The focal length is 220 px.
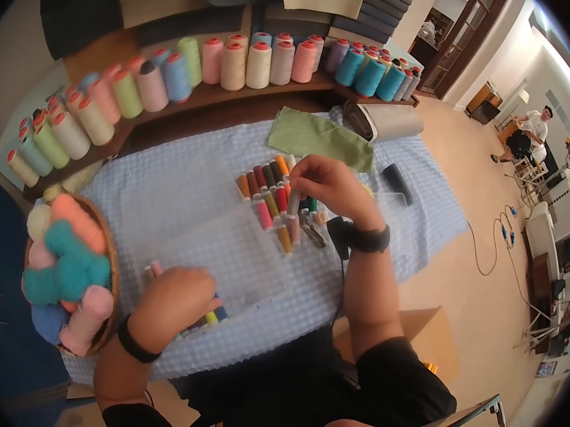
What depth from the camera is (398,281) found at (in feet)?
1.405

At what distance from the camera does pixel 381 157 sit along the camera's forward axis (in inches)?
21.72

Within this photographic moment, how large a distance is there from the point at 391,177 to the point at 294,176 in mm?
321

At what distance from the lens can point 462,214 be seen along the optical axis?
1.845 ft

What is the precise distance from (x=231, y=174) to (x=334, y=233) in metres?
0.239

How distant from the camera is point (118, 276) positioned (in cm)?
26.2

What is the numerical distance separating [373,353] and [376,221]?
0.216 meters

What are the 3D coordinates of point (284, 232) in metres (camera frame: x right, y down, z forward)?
(-0.002, 0.035, 0.408)

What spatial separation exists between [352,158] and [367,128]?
5.04 inches

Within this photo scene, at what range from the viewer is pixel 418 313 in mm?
746

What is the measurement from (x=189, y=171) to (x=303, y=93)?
1.219 ft

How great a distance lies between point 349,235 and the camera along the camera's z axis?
0.336 metres

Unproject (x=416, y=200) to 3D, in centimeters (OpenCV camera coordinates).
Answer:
(35.5, -3.5, 51.9)

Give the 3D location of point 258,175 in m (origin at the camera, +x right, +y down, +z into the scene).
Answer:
(-0.053, -0.079, 0.443)

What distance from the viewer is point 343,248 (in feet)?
1.138

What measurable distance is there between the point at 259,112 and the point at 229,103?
8.1 cm

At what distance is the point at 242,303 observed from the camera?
1.162 ft

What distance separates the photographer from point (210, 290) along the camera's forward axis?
0.891 feet
